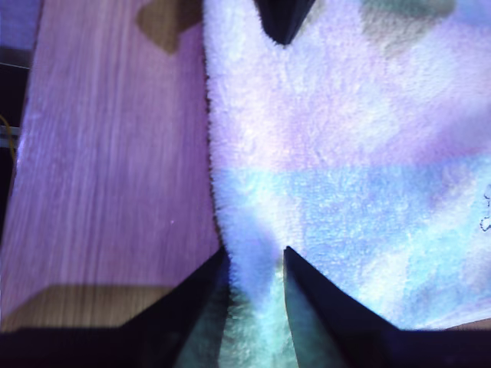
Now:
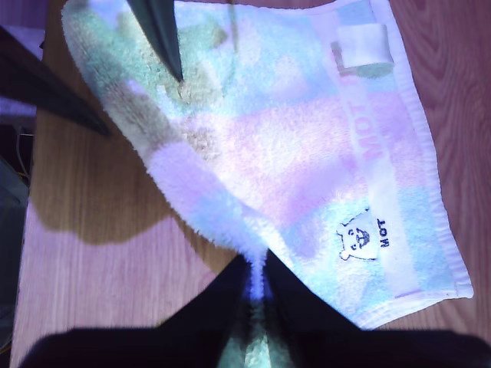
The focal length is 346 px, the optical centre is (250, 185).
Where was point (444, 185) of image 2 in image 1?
out of view
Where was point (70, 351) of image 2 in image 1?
on the gripper
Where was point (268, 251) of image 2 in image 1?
on the gripper
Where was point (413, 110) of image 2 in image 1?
out of view
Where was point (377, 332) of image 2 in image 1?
on the gripper
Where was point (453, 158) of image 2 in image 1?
out of view
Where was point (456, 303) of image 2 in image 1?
out of view
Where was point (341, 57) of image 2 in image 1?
out of view
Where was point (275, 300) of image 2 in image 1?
on the gripper
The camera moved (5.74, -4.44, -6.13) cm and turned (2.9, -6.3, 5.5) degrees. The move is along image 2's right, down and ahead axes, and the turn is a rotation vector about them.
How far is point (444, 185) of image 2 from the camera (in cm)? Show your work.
In image 1: out of view, so can't triangulate
Depth by eye ≈ 26.5 cm
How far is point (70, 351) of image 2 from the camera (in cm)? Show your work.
In image 1: it moves with the camera, so can't triangulate
Depth by eye ≈ 5.3 cm
